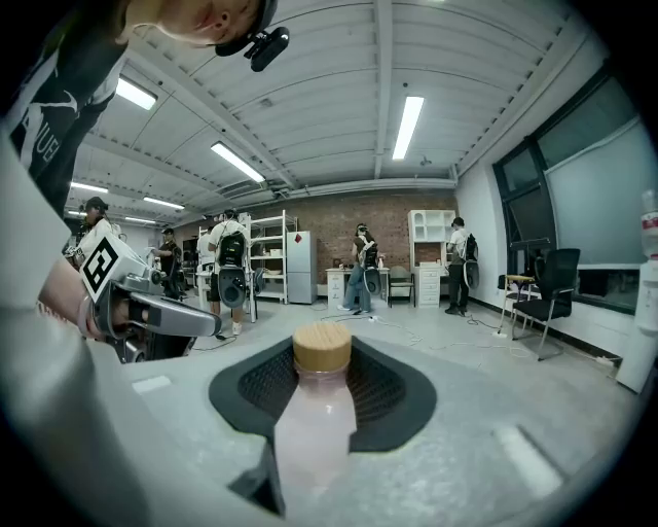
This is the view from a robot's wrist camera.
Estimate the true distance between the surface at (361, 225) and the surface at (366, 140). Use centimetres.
Somewhere around 145.1 centimetres.
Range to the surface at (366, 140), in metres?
Around 2.164 metres.
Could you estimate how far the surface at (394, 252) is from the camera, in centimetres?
323.8 centimetres, roughly.
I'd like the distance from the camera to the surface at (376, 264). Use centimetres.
I'd estimate 251.7 centimetres.
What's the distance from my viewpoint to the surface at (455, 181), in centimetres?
It's 251.9 centimetres away.
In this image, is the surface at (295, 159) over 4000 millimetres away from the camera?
no
